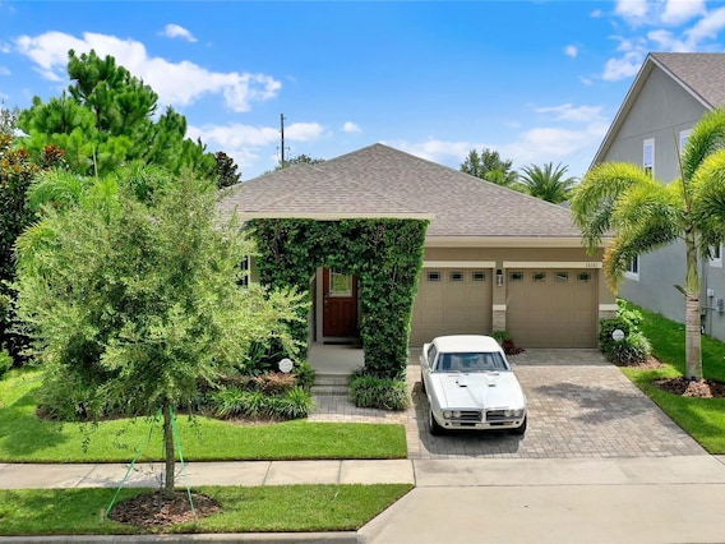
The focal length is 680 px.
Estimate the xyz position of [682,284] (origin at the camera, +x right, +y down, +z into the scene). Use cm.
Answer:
(976, 37, 2046)

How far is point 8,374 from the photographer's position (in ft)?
52.4

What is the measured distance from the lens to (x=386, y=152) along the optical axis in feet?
71.2

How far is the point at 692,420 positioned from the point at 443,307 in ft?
23.4

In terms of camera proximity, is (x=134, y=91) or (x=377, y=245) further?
(x=134, y=91)

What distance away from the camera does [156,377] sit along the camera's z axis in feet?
26.9

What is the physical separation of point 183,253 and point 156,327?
1049 mm

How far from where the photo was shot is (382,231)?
13846 millimetres

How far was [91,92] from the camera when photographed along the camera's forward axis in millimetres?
24868

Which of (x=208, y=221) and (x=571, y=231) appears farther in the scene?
(x=571, y=231)

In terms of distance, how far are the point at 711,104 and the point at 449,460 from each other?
1292 centimetres

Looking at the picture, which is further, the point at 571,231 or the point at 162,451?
the point at 571,231

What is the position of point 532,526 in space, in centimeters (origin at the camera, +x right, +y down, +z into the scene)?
(210, 313, 828)

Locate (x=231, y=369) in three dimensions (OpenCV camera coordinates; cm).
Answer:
(-174, 130, 904)

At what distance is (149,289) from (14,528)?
134 inches

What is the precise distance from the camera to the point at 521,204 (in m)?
18.7

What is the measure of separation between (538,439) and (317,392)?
4.69 m

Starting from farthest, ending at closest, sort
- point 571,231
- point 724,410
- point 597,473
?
point 571,231, point 724,410, point 597,473

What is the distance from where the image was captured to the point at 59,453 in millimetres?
11026

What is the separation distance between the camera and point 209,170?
32.0 metres

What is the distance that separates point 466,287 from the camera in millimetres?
17775

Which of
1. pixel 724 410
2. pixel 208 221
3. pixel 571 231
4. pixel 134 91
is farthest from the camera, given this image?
pixel 134 91

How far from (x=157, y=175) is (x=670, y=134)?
1604 centimetres
